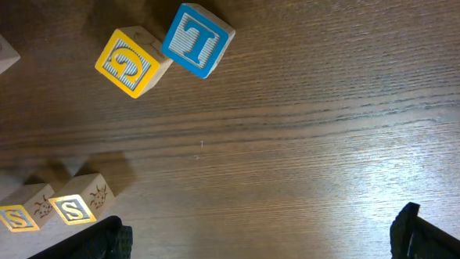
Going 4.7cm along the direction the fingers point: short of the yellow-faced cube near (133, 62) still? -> Yes.
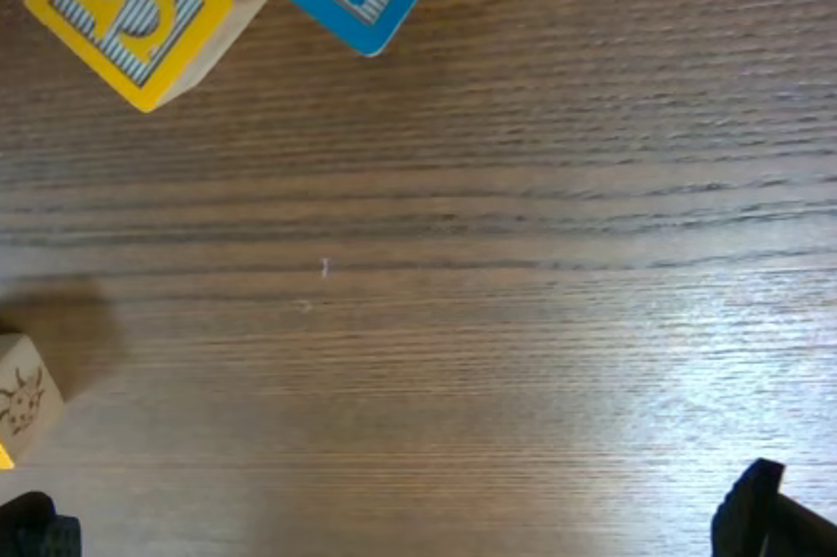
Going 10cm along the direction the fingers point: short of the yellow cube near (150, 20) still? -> No.
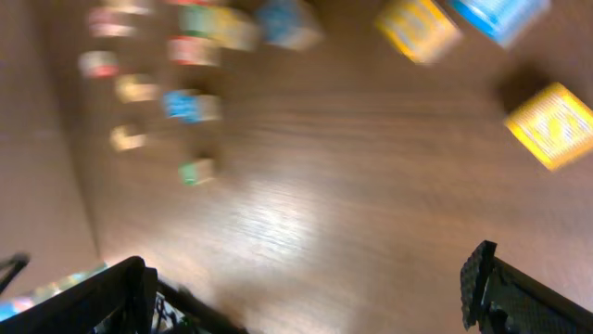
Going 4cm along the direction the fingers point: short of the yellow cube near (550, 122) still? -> Yes.
